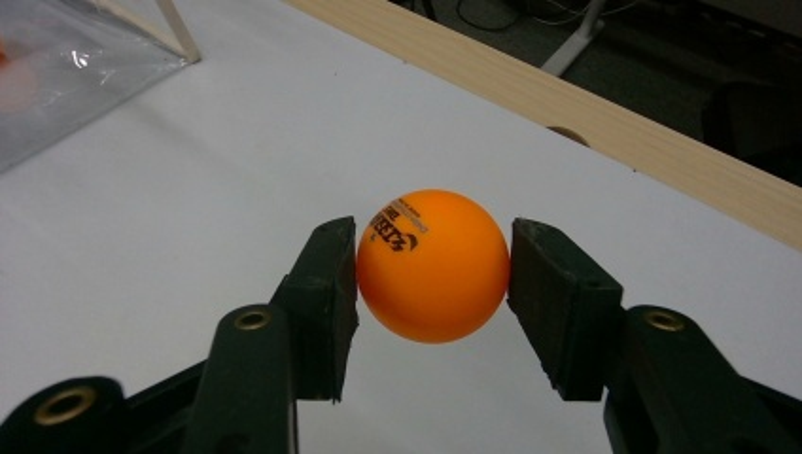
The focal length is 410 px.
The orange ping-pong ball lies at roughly 8.2 cm from the camera.
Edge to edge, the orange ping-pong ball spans 3.4 cm.
